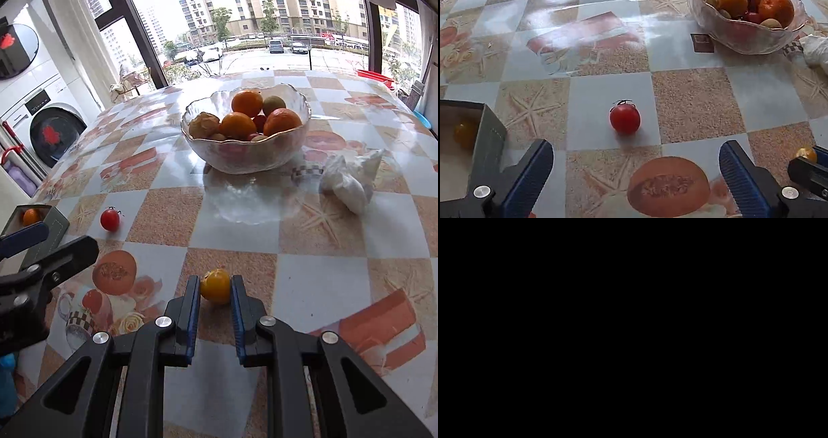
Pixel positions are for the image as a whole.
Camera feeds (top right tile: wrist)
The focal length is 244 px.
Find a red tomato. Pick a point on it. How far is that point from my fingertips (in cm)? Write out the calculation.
Where the fingertips would meet: at (634, 139), depth ~ 13.1 cm
Red tomato: at (625, 117), depth ~ 15.6 cm
Ahead = object depth - fingertip depth = 15.6 - 13.1 = 2.5 cm
Right of the fingertips ~ -0.6 cm
Down from the fingertips ~ -0.8 cm
Straight-line distance = sqrt(ahead**2 + right**2 + down**2) = sqrt(2.5**2 + (-0.6)**2 + (-0.8)**2) = 2.7 cm
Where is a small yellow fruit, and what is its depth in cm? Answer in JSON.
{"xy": [465, 135], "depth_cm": 14.1}
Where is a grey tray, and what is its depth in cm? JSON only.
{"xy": [490, 134], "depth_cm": 13.8}
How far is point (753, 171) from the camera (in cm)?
8.5
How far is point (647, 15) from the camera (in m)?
0.24
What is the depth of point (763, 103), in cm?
18.0
